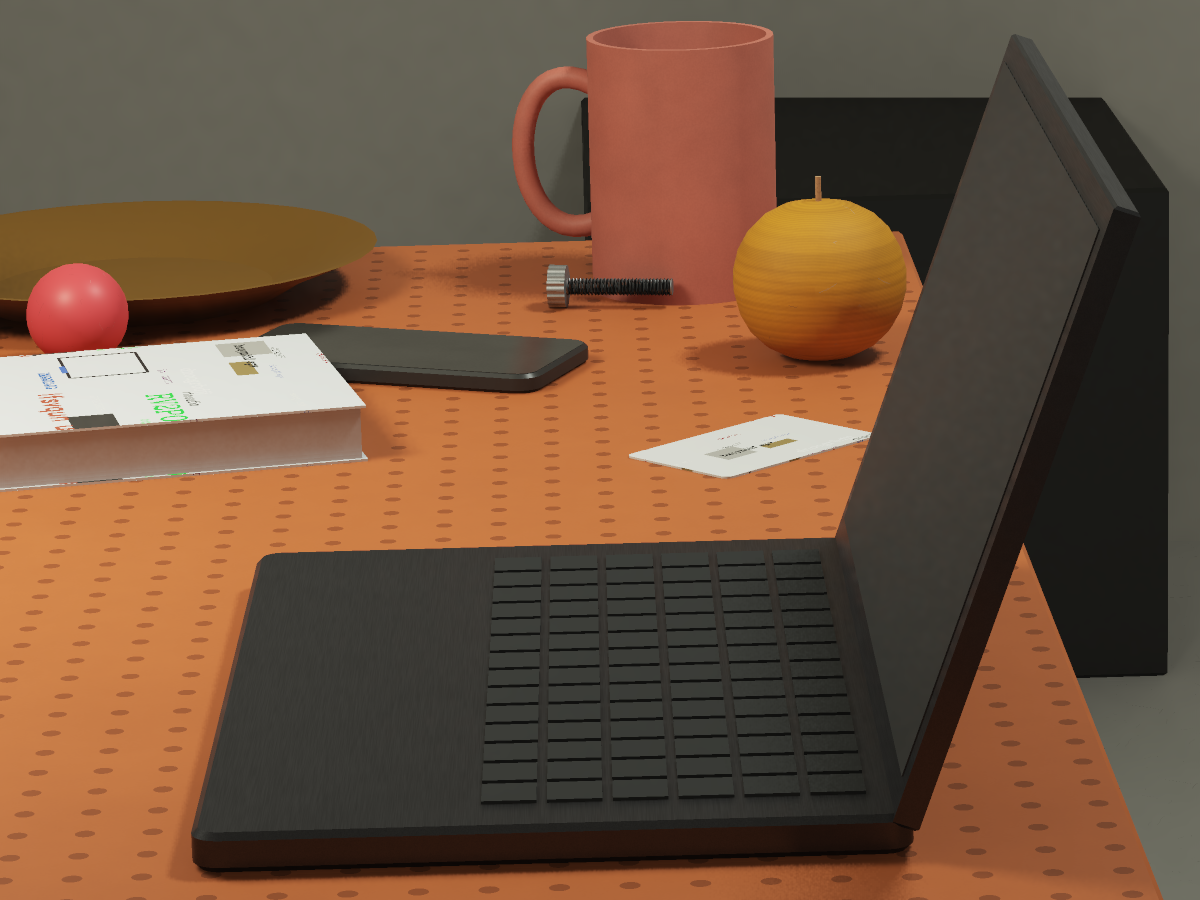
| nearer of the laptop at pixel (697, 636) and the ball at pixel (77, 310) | The laptop |
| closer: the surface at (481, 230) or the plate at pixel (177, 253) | The plate at pixel (177, 253) |
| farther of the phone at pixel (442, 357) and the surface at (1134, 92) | The surface at (1134, 92) |
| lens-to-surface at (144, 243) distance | 2.16 meters |
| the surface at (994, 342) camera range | 1.40 meters |
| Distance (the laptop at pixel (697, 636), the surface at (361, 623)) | 0.11 meters |
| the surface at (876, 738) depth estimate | 1.38 meters |
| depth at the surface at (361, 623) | 1.52 meters |
